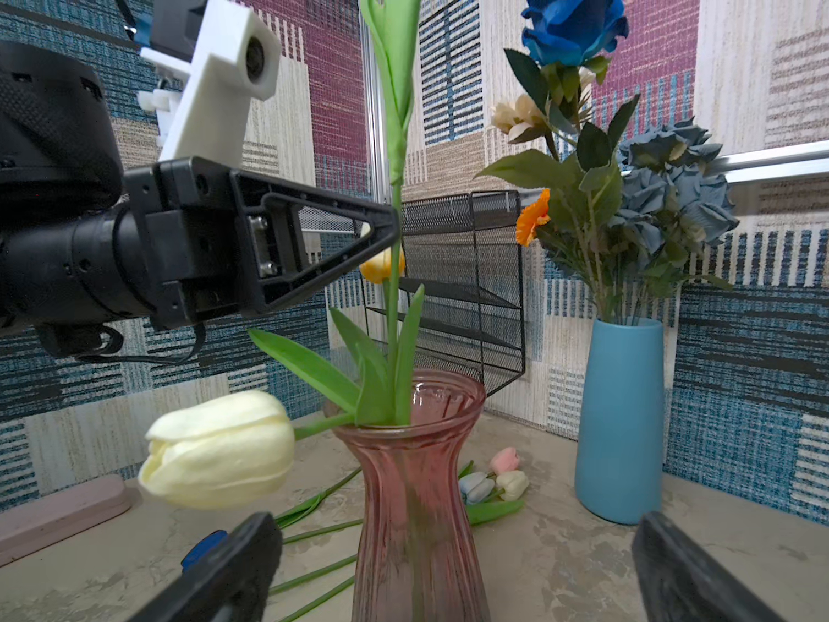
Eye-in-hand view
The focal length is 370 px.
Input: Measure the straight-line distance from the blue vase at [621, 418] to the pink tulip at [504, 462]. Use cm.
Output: 17.3
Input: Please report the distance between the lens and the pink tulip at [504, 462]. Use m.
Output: 0.507
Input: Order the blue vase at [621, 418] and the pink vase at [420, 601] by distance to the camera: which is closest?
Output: pink vase
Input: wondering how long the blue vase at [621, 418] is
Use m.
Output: 0.211
